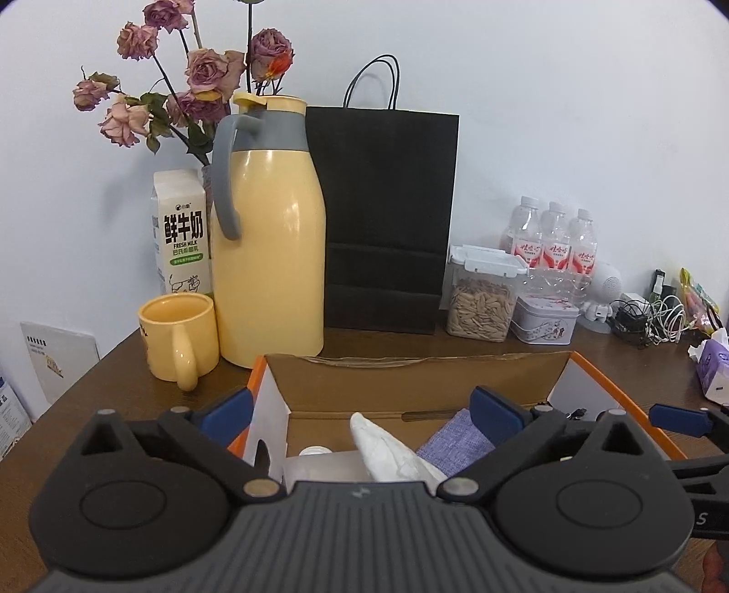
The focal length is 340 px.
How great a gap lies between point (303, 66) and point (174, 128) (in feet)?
0.81

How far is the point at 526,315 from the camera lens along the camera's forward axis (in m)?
0.49

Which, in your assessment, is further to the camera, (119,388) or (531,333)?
(531,333)

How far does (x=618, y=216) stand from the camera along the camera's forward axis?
542mm

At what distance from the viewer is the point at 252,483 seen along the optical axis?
6.1cm

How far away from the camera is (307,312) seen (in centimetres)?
39.5

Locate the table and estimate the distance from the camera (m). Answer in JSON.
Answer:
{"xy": [114, 388], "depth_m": 0.310}

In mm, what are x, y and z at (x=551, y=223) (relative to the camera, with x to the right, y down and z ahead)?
(344, -148, 538)

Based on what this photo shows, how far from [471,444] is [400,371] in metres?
0.09

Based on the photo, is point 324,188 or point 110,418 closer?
point 110,418

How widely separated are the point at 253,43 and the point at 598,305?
735mm

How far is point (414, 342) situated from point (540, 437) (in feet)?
1.36

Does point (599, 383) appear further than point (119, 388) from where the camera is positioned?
No

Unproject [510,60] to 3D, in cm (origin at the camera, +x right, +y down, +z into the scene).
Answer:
(26.8, -44.1, 45.3)

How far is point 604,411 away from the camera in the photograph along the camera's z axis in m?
0.25

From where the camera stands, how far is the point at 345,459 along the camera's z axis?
0.717ft

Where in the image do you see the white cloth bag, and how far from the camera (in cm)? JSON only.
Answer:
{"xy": [392, 456], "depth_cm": 18.8}

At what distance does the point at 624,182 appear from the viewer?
515mm

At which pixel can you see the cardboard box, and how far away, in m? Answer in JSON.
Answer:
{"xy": [410, 388], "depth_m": 0.314}

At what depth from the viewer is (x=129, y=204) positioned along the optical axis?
570 mm

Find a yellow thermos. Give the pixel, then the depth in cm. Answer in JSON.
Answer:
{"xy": [269, 237], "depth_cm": 33.6}
